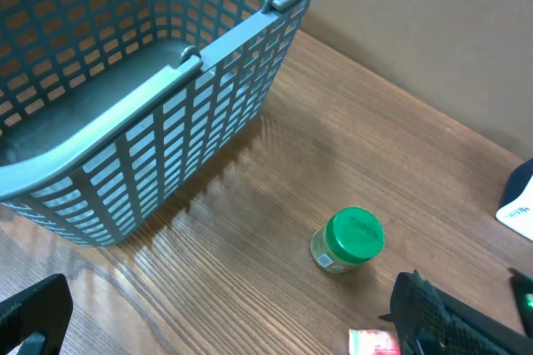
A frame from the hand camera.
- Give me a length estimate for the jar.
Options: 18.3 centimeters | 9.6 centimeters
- 9.6 centimeters
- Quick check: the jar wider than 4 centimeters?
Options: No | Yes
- Yes
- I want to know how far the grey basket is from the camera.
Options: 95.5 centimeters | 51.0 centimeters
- 51.0 centimeters
